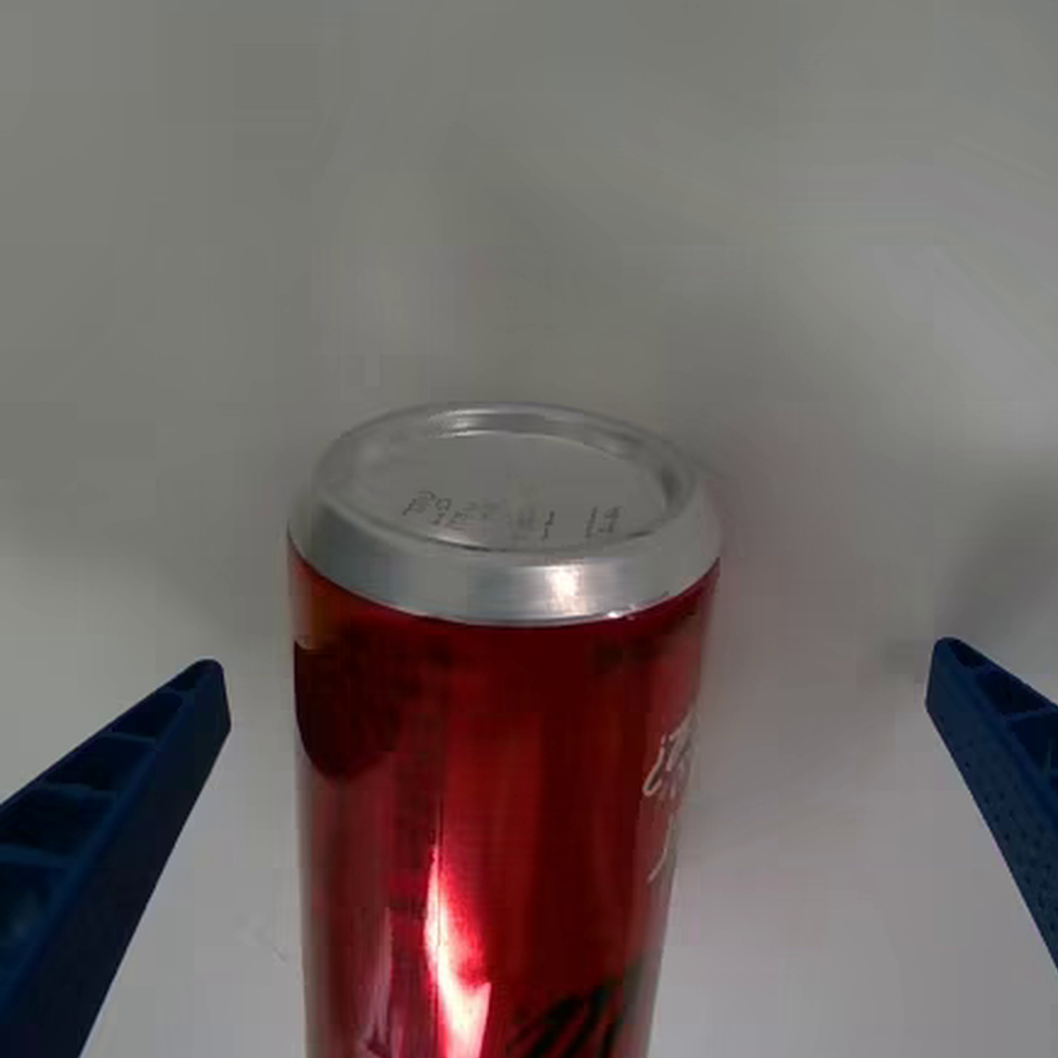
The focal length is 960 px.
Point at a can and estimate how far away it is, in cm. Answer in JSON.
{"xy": [502, 794], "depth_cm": 10.4}
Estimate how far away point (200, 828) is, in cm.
18.1
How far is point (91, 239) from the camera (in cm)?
14.5
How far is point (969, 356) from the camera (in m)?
0.126
